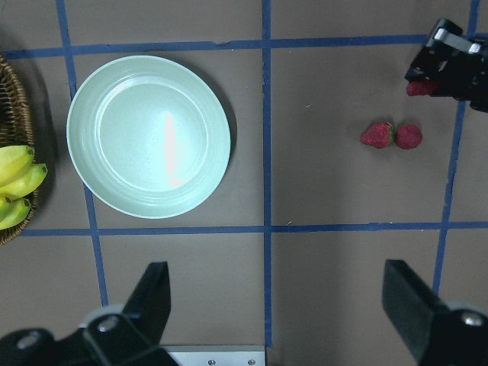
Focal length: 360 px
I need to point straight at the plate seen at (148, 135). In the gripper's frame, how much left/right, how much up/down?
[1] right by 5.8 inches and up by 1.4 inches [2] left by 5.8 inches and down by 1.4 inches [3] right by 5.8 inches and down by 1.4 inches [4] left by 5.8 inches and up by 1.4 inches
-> [4]
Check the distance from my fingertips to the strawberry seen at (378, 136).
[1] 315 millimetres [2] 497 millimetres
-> [1]
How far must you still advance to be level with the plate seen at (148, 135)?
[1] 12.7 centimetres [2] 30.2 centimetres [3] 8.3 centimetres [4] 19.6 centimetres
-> [2]
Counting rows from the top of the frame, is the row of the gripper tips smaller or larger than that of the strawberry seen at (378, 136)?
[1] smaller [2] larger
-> [2]
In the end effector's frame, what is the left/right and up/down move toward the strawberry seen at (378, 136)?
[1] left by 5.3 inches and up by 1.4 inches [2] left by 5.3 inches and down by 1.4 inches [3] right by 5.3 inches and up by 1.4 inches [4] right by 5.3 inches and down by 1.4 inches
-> [3]
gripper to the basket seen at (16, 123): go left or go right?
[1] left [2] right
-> [1]
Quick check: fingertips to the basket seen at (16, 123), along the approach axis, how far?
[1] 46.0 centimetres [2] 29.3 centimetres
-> [2]
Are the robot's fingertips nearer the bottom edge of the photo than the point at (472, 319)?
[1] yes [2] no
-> [2]
